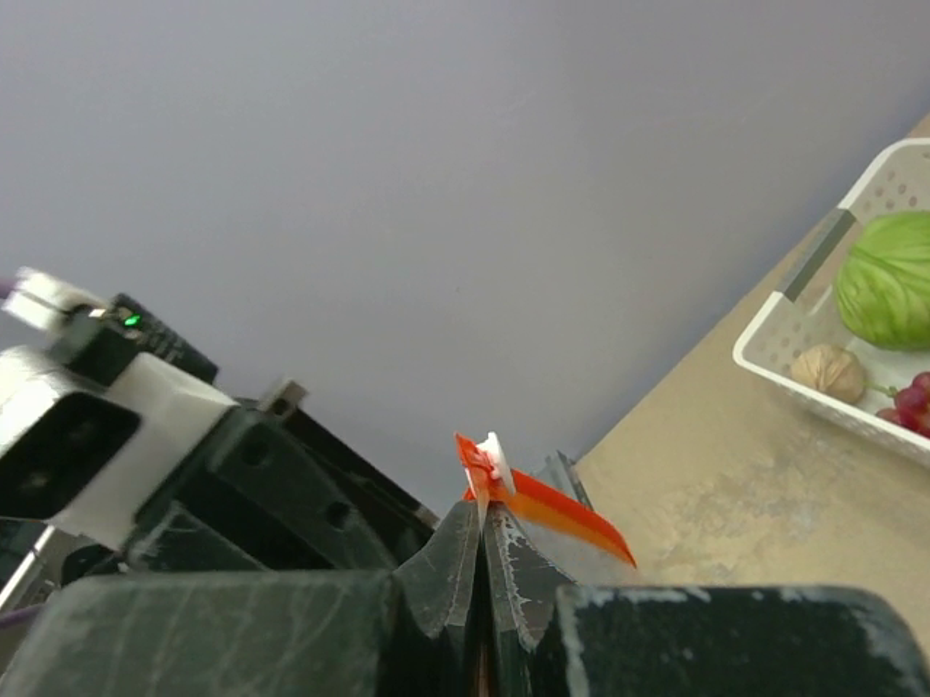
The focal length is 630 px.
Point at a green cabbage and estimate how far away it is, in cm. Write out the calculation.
Position in the image: (922, 275)
Endpoints: (919, 212), (919, 349)
Apparent size = 349 − 212 = 137 px
Actual size ≈ 9.1 cm
Distance from the camera = focal length × actual size / apparent size = 630 × 9.1 / 137 = 41.8 cm
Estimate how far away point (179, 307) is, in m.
0.58
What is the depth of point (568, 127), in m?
0.56
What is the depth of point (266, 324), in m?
0.60
